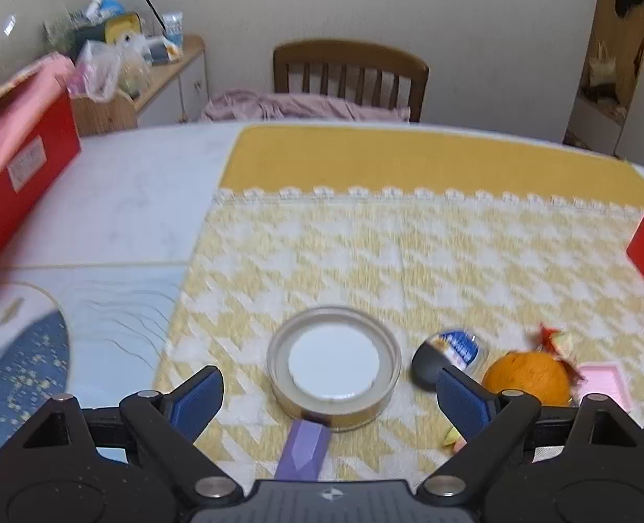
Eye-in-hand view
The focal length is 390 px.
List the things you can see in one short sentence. I can see a round tin, a purple block, an orange, a small container with a dark end, a pink item, a patterned cloth, a table and a wooden chair.
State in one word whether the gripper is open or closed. Open
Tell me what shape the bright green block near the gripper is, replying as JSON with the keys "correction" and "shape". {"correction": "the block is purple, not bright green", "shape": "elongated and faceted"}
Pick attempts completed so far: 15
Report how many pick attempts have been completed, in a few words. 15 pick attempts
How far from the orange near x=526, y=378 is the round tin near x=332, y=367? Tell me briefly. Close to 10.8 centimetres.
If you stretched a string from the chair near x=350, y=54 straight to the table near x=125, y=201, how long would it be? Tell me briefly. Roughly 84.1 centimetres in a straight line.
